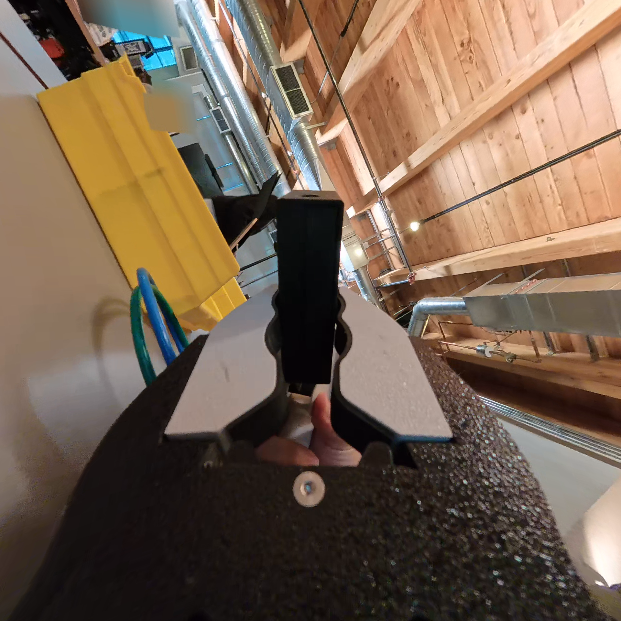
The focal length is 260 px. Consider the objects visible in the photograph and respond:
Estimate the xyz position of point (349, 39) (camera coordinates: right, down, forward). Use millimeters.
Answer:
(478, -3298, 3169)

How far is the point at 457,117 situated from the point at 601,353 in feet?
8.042

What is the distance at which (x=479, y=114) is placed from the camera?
6.579 feet

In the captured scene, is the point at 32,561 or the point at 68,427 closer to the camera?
the point at 32,561

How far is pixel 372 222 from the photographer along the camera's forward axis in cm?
436.3

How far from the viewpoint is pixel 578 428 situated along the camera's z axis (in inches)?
99.26

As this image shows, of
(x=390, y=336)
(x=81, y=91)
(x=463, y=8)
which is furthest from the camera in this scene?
(x=463, y=8)

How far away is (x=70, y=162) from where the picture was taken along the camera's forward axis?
0.270m

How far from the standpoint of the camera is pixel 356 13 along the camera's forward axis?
115.68 inches

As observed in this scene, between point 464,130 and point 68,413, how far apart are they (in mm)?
2962

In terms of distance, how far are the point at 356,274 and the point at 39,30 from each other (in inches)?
172.84

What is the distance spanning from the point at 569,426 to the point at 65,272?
3824 mm

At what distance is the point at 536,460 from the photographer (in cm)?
250.4

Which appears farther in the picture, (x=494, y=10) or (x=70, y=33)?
(x=494, y=10)

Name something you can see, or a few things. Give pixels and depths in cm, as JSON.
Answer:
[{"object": "white table", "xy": [51, 268], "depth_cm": 15.2}, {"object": "yellow plastic bin", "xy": [134, 175], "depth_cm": 27.3}, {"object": "black switch", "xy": [307, 255], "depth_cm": 10.1}]

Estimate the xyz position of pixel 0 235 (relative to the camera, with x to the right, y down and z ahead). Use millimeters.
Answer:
(-150, -36, 126)

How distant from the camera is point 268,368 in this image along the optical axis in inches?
3.13

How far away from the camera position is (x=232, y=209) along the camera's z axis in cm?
136.4
